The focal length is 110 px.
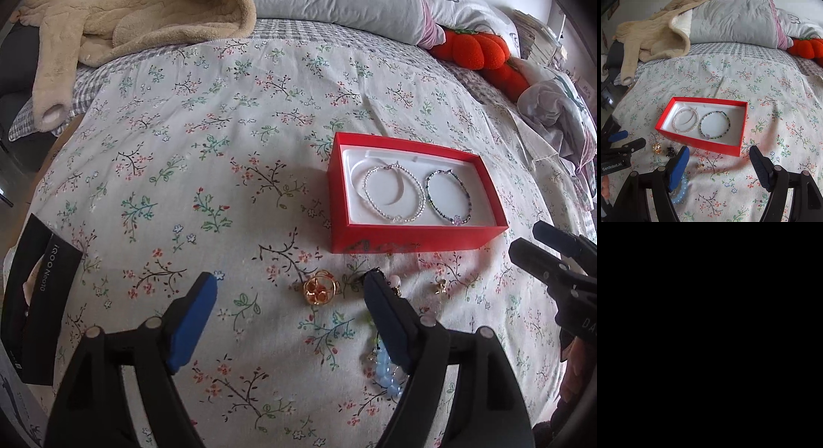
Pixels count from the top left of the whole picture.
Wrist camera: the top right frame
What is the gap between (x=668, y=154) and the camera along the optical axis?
0.197 metres

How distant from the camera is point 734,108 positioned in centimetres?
20.4

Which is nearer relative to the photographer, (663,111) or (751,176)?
(751,176)

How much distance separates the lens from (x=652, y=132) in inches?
10.03

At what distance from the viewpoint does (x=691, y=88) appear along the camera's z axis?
358 mm

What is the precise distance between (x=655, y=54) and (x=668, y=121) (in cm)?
74.3

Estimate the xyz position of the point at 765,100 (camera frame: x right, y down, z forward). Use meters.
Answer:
(0.143, -0.032, 0.259)

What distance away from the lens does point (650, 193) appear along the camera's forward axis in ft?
0.493

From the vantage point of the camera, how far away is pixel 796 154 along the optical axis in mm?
156

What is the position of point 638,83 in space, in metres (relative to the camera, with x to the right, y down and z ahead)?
(-0.457, -0.182, 0.525)

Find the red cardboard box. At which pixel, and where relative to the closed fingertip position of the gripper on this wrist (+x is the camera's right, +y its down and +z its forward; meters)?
(702,144), offset (-0.028, 0.011, 0.054)

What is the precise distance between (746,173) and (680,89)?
13.02 inches

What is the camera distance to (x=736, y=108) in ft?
0.664

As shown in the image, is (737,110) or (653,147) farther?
(653,147)

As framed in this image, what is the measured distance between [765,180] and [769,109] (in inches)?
8.53

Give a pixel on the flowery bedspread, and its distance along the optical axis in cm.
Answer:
(787,137), 18.4 cm

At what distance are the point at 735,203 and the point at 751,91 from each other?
11.45 inches

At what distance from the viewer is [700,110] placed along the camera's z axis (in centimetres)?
22.9

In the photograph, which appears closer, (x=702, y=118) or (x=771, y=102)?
(x=702, y=118)
